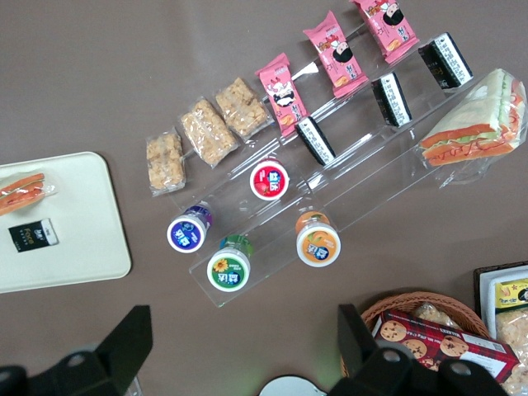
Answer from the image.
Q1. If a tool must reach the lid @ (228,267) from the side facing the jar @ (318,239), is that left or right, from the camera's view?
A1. Right.

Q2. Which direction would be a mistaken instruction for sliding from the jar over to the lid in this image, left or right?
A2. Right.

